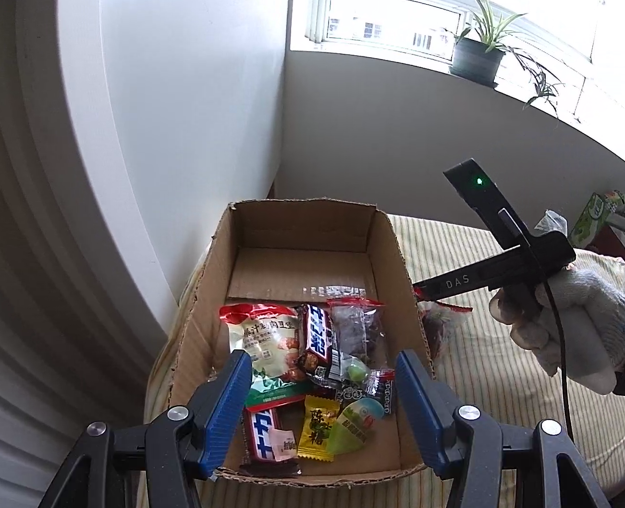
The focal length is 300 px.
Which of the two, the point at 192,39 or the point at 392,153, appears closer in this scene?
the point at 192,39

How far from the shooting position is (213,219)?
1.041ft

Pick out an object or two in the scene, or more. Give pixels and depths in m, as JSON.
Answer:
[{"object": "potted plant", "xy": [482, 51], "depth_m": 0.490}]

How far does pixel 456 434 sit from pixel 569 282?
0.150 metres

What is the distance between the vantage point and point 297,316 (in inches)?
8.81

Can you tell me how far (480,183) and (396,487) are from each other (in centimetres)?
21.6

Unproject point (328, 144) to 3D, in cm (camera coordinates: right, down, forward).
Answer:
(3.8, -27.4, 70.2)

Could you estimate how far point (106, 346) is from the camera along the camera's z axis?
238mm

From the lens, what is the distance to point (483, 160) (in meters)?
0.673

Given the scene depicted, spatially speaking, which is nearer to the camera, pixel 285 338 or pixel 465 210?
pixel 285 338

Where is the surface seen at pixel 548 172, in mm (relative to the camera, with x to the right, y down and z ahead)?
(698, -264, 650)

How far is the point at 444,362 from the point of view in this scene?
0.220m

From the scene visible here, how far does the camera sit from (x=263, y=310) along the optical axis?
0.232 metres

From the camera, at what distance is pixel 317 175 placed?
2.509ft

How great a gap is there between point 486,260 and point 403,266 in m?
0.070

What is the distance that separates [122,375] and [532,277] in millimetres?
409

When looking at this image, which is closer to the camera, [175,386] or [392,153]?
[175,386]

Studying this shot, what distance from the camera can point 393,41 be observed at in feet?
3.360
